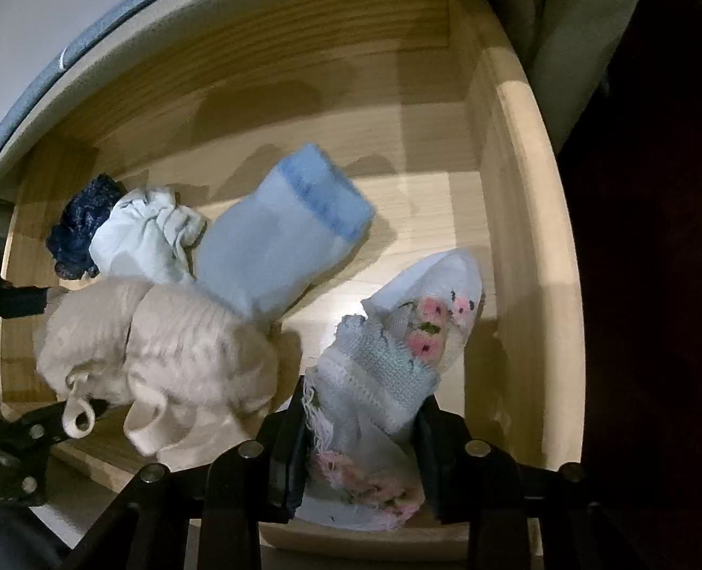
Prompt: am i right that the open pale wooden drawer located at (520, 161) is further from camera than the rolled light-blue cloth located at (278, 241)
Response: no

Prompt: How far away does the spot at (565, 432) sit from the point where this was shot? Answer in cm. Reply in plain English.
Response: It's about 8.2 centimeters away.

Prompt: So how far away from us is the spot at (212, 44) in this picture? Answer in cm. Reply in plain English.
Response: 18.5 centimeters, roughly.

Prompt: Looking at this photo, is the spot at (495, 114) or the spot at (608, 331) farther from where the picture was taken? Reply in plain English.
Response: The spot at (608, 331) is further.

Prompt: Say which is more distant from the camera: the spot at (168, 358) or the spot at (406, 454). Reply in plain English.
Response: That's the spot at (168, 358).

